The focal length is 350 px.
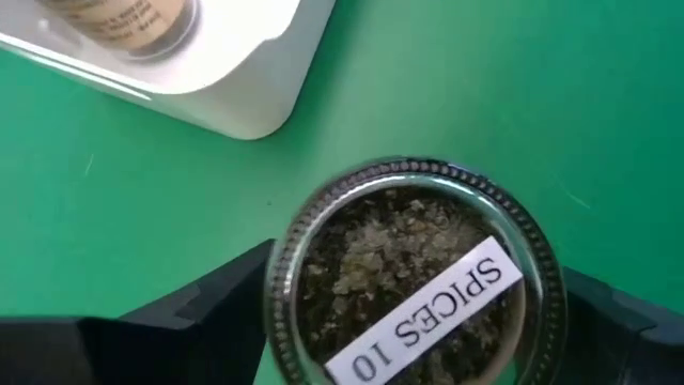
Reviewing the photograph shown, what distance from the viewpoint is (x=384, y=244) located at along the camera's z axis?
2.75 inches

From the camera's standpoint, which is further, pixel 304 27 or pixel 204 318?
pixel 304 27

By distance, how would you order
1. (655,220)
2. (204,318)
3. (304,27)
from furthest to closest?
(655,220) > (304,27) > (204,318)

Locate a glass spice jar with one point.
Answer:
[412,275]

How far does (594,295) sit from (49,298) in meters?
0.232

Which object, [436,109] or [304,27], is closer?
[304,27]

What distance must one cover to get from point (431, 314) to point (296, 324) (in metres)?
0.026

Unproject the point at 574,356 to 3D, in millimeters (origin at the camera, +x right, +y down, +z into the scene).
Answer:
(47, 33, 70)

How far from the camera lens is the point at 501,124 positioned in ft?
0.592

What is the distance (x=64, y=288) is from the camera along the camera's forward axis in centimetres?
17.7

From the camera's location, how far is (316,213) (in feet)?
0.231

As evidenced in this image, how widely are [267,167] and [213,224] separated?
0.133 ft

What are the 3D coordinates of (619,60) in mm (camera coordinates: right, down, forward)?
(146, -72, 182)

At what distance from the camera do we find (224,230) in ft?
0.585

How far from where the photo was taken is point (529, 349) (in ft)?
0.223

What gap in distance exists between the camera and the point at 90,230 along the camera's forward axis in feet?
0.591

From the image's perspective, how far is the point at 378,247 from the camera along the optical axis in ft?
0.229
